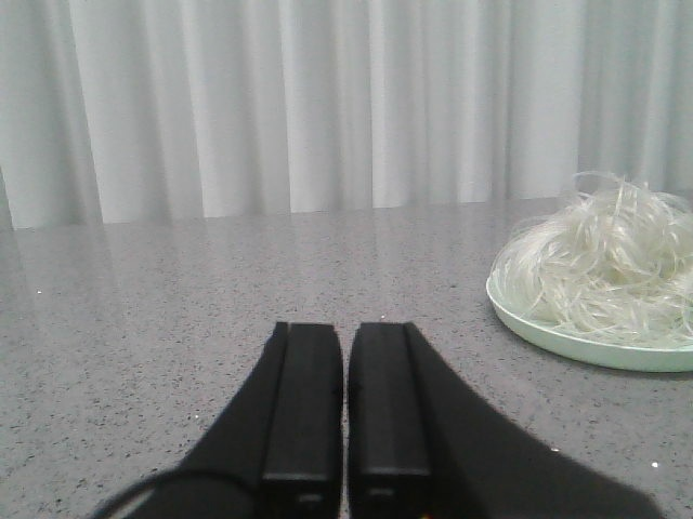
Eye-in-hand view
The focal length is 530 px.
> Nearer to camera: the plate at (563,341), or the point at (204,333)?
plate at (563,341)
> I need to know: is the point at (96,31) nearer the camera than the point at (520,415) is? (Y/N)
N
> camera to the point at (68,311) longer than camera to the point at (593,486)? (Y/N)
Y
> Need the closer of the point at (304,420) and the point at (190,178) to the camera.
point at (304,420)
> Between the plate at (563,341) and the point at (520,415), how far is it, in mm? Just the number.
67
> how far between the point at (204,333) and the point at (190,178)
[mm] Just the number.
442
